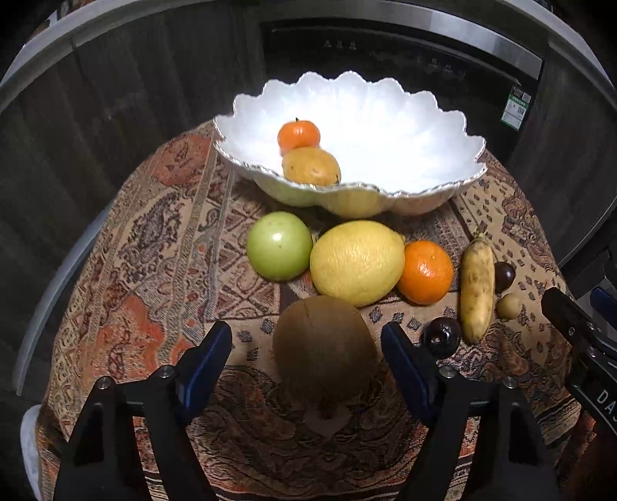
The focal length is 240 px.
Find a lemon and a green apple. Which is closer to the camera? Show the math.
Lemon: pixel (358, 258), depth ≈ 13.1 cm
Green apple: pixel (279, 242), depth ≈ 15.2 cm
Comparison: 13.1 < 15.2
Answer: lemon
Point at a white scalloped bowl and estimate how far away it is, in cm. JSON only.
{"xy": [405, 155], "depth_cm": 24.6}
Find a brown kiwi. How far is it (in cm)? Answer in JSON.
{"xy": [324, 345], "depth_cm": 10.6}
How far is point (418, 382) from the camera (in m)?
0.067
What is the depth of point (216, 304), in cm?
16.7
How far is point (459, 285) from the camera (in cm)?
16.6
